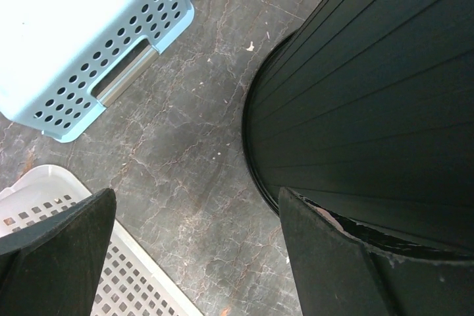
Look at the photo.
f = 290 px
<question>is the white basket at (137, 291) left of the jaws</question>
<answer>yes</answer>
